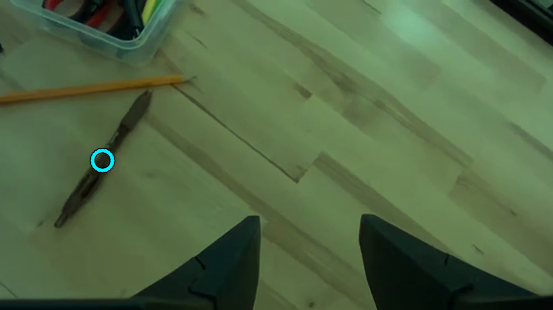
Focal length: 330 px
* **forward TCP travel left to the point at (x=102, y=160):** 0.17 metres
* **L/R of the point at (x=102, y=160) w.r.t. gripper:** left
